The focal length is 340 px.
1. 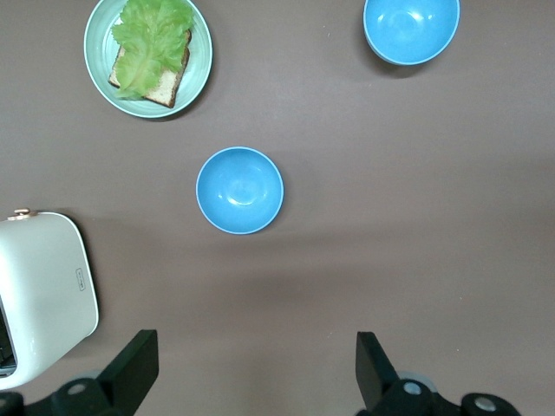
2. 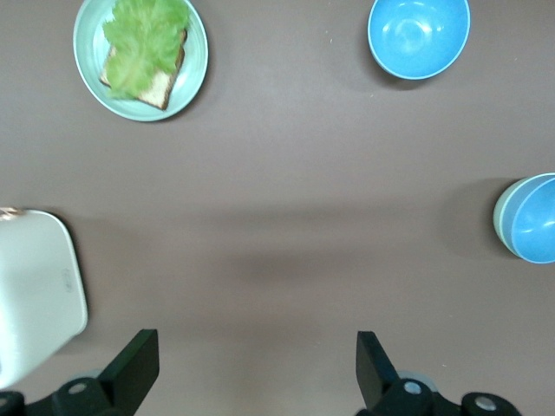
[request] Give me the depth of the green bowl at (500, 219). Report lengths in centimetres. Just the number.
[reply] 49.2
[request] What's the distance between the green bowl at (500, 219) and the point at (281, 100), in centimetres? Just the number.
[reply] 37.2
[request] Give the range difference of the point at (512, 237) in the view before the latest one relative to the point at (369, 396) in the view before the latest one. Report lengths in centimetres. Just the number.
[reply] 43.4
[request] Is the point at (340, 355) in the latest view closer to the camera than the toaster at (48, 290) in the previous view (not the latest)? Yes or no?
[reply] no
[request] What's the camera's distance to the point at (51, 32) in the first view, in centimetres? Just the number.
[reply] 53.1
